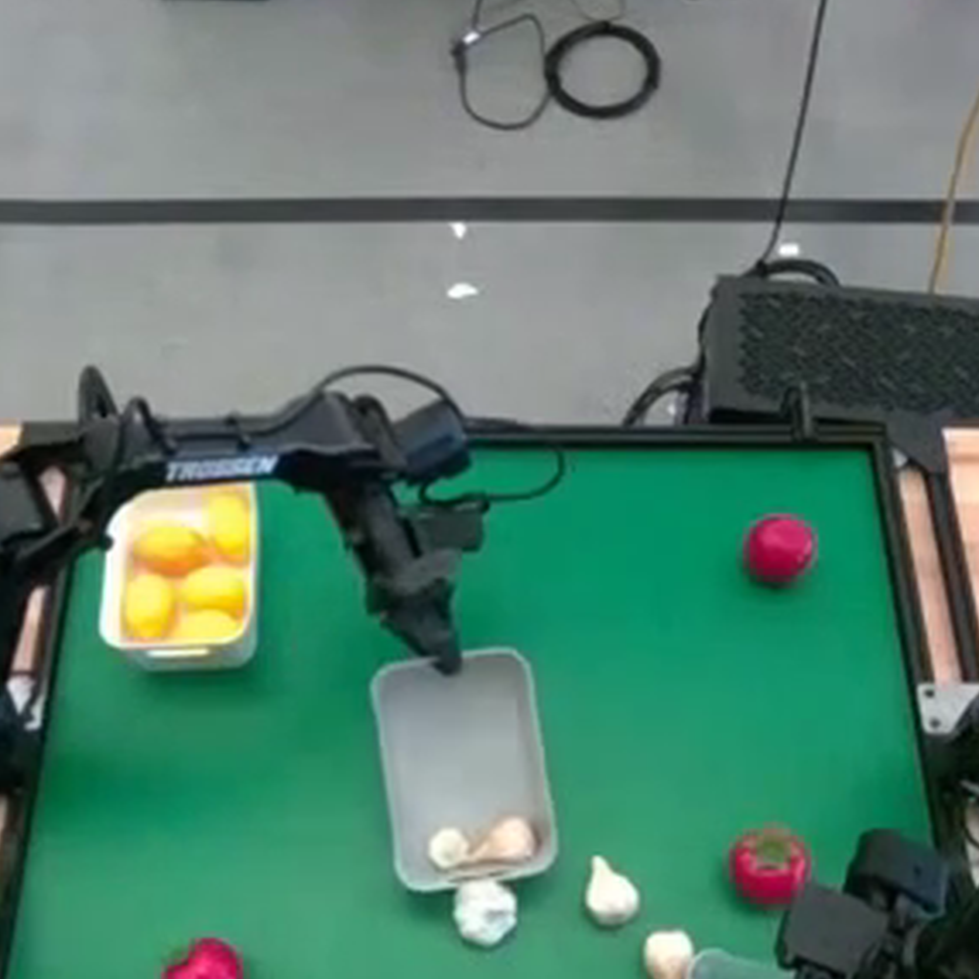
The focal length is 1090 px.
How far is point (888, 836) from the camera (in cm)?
72.2
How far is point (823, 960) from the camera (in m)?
0.651
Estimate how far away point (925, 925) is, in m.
0.639
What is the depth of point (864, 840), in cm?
73.5
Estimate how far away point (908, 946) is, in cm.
63.9
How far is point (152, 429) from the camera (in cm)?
76.9
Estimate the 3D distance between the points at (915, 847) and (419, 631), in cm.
40.7
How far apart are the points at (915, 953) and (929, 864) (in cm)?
10.5
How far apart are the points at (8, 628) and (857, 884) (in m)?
0.640
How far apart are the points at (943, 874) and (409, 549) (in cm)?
47.1
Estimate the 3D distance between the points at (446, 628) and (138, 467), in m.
0.293
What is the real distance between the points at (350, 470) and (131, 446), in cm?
17.5
